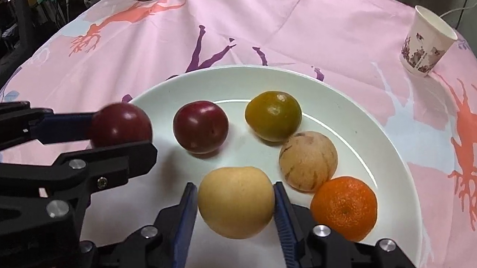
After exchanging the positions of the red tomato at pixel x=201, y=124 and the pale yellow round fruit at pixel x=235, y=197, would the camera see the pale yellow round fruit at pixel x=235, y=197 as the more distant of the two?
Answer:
Yes
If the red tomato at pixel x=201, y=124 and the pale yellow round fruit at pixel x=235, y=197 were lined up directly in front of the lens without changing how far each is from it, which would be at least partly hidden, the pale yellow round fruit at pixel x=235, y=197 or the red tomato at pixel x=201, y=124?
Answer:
The red tomato
